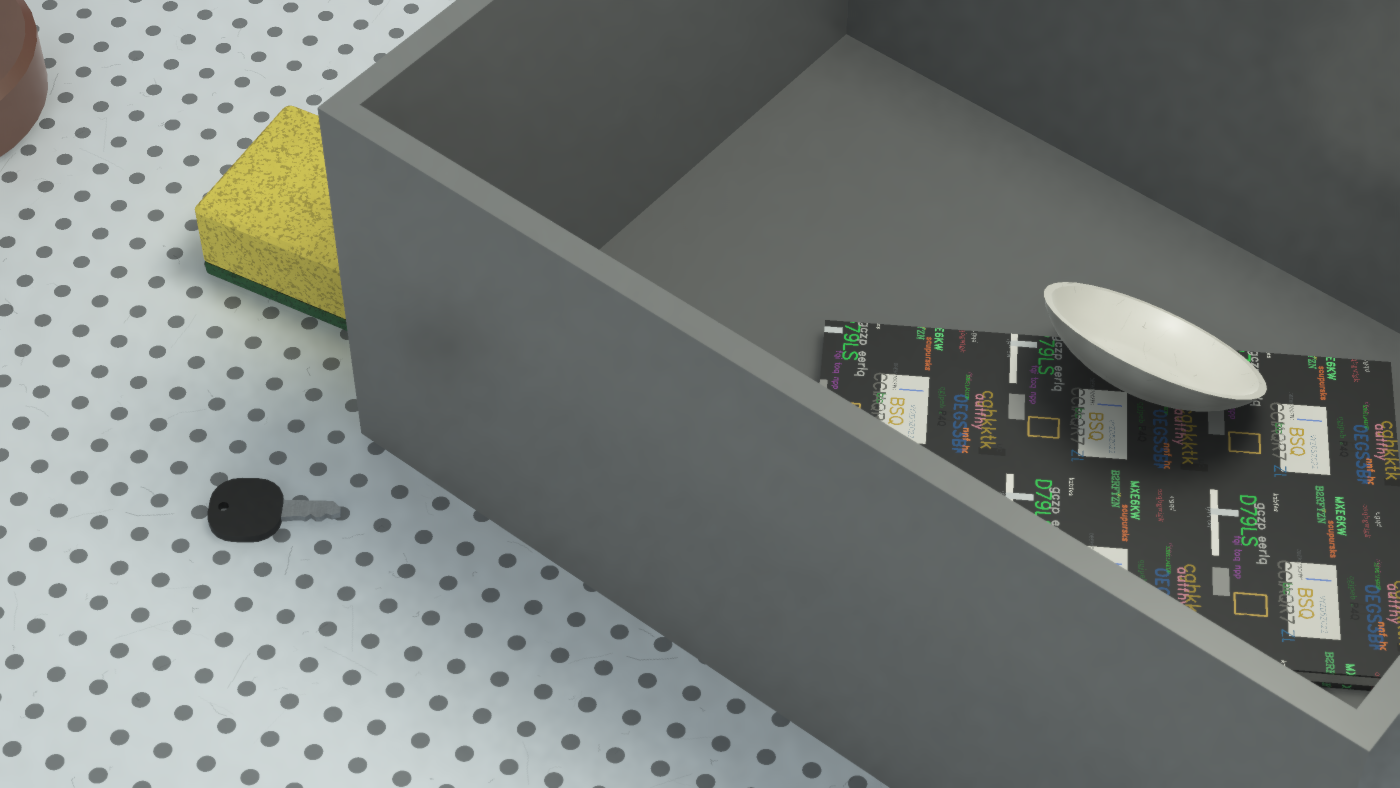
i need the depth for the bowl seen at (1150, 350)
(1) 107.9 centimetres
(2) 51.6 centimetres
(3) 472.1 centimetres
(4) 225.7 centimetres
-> (1)
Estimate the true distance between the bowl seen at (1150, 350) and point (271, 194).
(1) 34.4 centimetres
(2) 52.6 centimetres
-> (1)
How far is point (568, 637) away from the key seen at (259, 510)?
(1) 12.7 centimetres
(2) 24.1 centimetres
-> (1)
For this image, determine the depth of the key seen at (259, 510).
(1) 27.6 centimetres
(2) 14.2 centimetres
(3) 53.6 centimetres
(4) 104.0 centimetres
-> (4)
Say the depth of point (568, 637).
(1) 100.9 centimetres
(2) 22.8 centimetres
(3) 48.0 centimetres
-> (1)
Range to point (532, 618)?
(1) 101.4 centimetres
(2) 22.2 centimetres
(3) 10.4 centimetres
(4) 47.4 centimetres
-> (1)
